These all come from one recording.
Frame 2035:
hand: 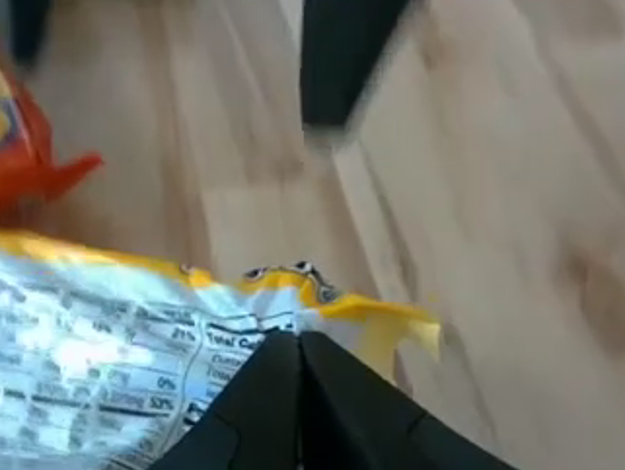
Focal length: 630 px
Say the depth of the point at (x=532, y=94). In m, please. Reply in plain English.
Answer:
0.232 m, roughly.
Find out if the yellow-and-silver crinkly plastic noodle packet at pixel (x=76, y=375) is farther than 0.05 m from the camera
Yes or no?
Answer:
yes
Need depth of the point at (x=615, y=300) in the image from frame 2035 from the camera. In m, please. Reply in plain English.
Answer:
0.193 m from the camera.
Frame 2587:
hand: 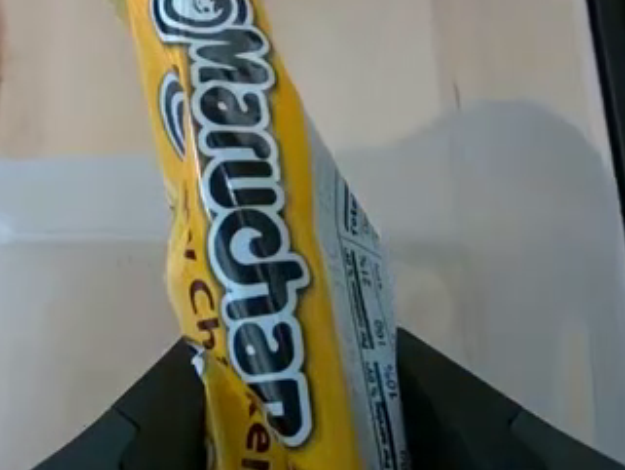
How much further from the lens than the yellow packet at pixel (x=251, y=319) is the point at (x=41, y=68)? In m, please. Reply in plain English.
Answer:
Roughly 0.152 m.
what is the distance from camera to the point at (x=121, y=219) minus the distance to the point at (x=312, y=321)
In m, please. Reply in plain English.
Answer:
The point at (x=121, y=219) is 0.135 m farther back.
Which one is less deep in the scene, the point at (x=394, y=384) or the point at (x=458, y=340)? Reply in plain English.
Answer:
The point at (x=394, y=384) is nearer.
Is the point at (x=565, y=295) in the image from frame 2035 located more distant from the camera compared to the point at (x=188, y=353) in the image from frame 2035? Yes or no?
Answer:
yes
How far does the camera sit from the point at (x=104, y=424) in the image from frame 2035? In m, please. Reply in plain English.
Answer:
The depth is 0.108 m.
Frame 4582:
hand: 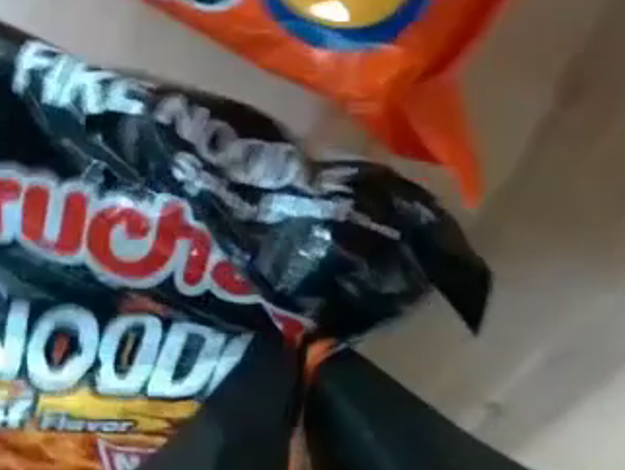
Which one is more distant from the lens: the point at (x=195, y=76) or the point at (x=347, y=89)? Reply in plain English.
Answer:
I think the point at (x=195, y=76).
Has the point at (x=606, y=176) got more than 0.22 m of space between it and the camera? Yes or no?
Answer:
no
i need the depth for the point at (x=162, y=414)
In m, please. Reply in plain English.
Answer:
Around 0.098 m.
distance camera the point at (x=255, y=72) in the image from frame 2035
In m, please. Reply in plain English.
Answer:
Around 0.220 m.
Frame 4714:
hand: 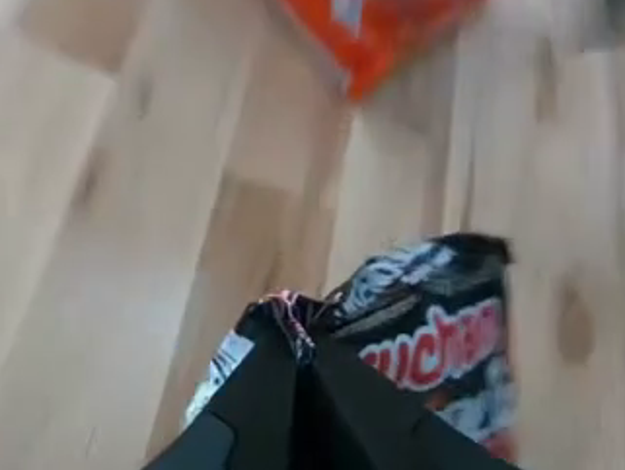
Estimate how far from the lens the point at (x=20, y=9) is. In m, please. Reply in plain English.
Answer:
I'd say 0.204 m.
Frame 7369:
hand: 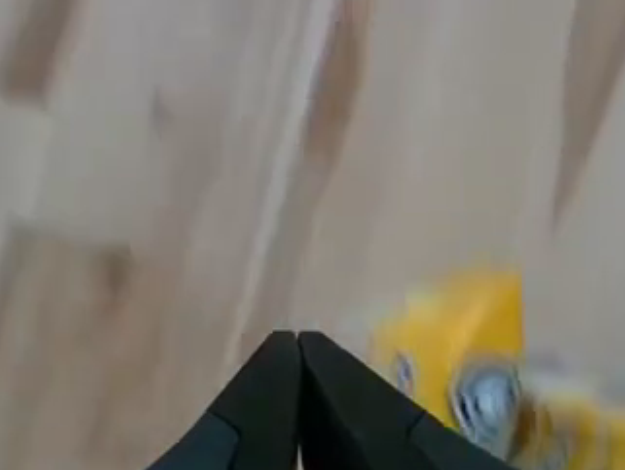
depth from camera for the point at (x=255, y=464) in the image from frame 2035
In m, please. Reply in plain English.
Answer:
I'd say 0.061 m.
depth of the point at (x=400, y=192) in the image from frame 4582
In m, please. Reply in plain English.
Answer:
Looks like 0.090 m.
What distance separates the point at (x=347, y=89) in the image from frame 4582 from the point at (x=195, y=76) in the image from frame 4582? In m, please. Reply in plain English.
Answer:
Just about 0.048 m.
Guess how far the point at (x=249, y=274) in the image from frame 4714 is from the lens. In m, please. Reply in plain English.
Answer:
I'd estimate 0.204 m.
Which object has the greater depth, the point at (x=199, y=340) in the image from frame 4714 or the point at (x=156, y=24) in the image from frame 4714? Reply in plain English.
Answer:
The point at (x=156, y=24) in the image from frame 4714 is the farther one.
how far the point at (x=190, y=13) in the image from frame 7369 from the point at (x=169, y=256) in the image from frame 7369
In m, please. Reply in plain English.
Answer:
About 0.088 m.
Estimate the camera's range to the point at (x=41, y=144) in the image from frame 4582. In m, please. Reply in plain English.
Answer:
The depth is 0.078 m.
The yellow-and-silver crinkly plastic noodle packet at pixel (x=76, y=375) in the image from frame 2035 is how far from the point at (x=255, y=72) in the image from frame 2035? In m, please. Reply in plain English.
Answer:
I get 0.137 m.
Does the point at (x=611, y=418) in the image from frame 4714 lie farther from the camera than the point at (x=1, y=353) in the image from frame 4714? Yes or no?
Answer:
yes
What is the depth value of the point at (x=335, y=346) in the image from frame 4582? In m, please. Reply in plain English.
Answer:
0.098 m or so.
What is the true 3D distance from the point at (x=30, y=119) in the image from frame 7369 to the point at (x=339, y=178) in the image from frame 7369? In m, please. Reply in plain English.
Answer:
Around 0.111 m, point to point.
